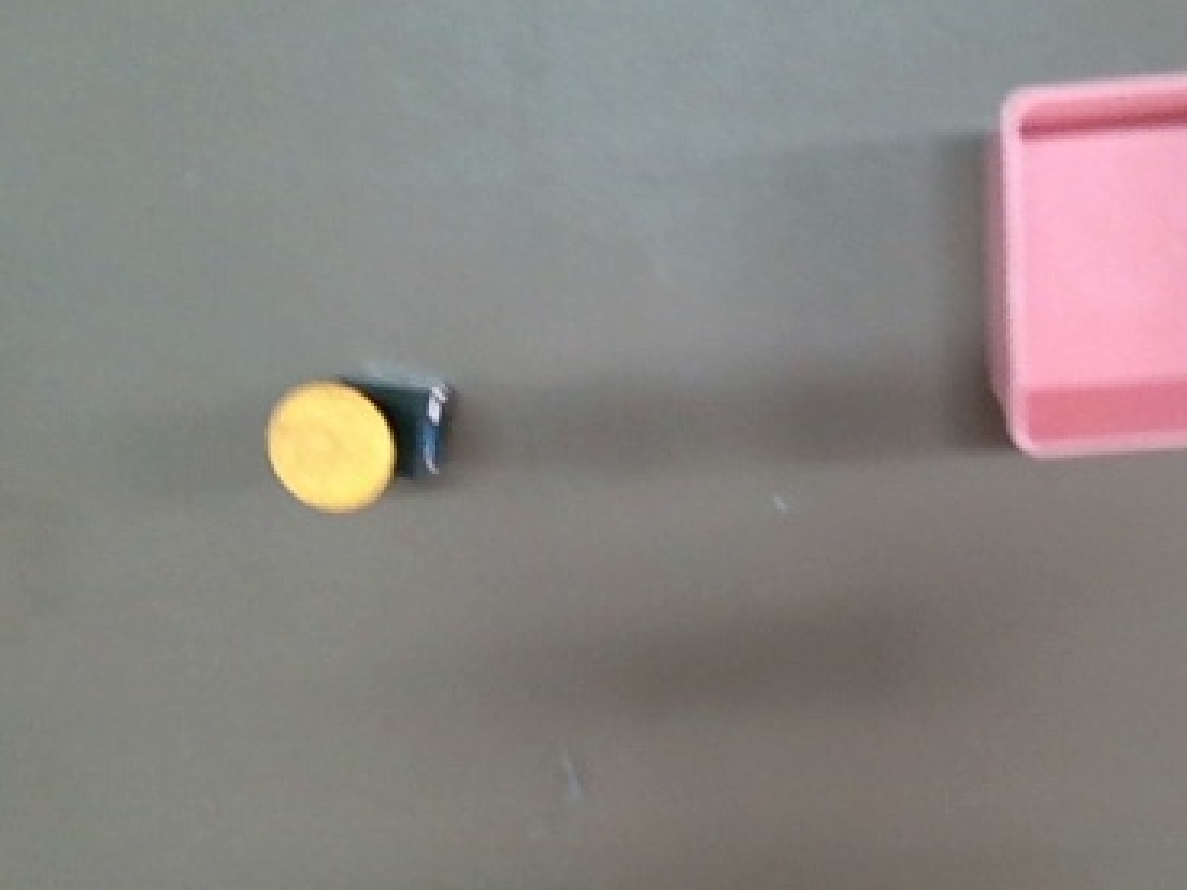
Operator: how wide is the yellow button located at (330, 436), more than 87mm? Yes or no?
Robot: no
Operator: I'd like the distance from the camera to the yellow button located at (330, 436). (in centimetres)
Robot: 38.0
